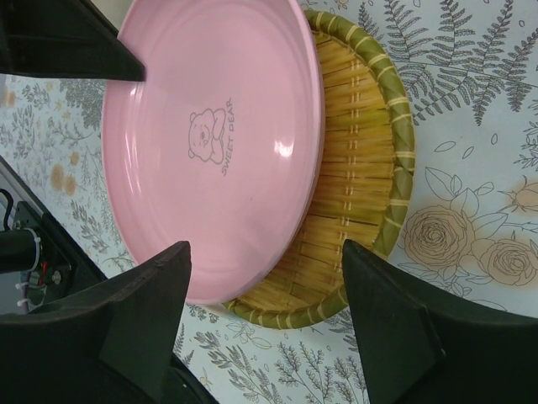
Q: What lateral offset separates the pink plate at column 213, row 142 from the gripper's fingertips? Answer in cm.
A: 3.4cm left
